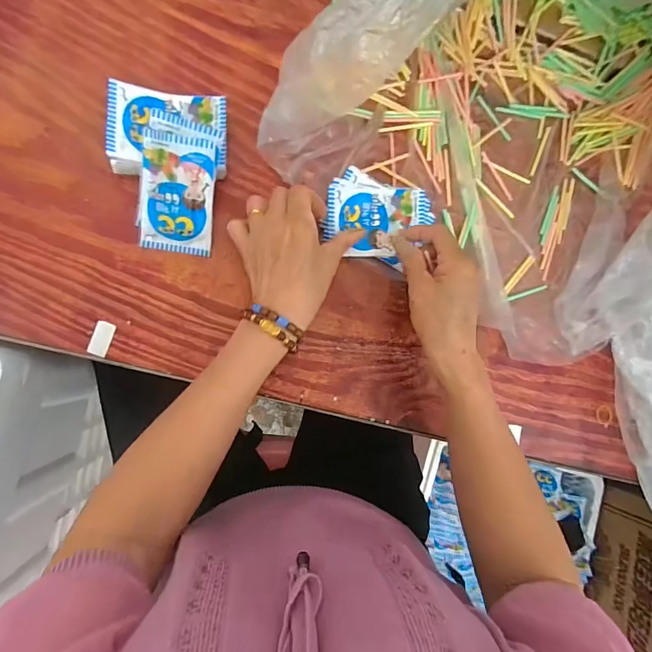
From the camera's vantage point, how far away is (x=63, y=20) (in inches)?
15.60

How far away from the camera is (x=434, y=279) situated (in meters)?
0.36

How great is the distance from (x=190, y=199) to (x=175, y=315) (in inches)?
4.38

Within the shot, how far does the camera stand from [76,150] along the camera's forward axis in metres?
0.39

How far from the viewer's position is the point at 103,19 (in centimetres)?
40.2

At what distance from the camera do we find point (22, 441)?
413 mm

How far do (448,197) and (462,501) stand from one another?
0.31 metres

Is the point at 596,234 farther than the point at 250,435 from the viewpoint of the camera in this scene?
No

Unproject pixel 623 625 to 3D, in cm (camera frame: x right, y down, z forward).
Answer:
(59.3, 59.8, 79.6)

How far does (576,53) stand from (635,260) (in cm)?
26.4

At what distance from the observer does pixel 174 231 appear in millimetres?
390

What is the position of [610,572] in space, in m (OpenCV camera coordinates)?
(0.599, 0.520, 0.842)

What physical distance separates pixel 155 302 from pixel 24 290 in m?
0.12

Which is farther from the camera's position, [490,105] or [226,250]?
[490,105]

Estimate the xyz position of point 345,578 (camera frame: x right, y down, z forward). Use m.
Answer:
(0.012, 0.158, 0.249)

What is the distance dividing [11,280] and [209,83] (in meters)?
0.27

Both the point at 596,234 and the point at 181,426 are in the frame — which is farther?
the point at 596,234

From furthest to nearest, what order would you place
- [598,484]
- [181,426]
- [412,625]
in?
[598,484] > [181,426] > [412,625]

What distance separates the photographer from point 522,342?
1.489ft

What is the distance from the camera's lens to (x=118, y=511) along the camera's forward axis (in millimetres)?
278

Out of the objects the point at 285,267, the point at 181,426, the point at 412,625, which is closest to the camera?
the point at 412,625

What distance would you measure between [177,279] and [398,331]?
232 millimetres

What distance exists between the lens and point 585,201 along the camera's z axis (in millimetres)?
475
